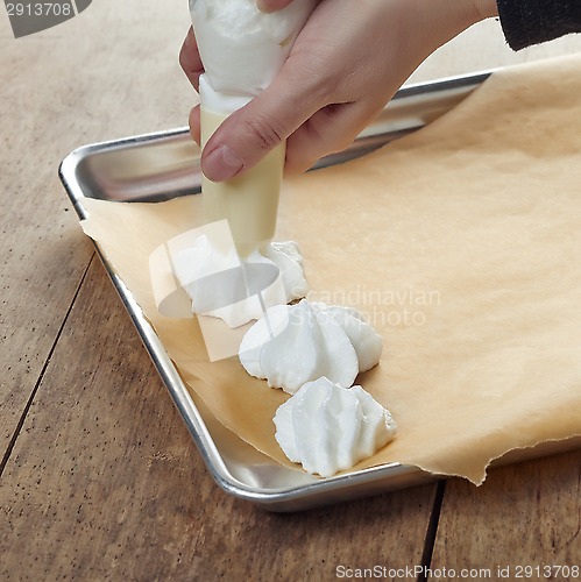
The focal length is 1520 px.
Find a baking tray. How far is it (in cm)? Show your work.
Pixel: (182, 176)
Edge pixels: (185, 130), (290, 508)
Apparent size = sqrt((290 - 185)^2 + (508 - 130)^2) = 392 px
Real size ≈ 21.8 cm
Distance from the camera = focal length * real size / apparent size = 1520 * 21.8 / 392 = 84.5 cm
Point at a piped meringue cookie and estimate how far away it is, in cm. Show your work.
Pixel: (310, 346)
Edge pixels: (239, 349), (382, 342)
Apparent size = sqrt((382 - 239)^2 + (349 - 342)^2) = 143 px
Real size ≈ 6.7 cm
Distance from the camera = focal length * real size / apparent size = 1520 * 6.7 / 143 = 71.2 cm
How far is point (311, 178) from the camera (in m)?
0.858
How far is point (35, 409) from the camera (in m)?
0.694
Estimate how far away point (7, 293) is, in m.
0.774
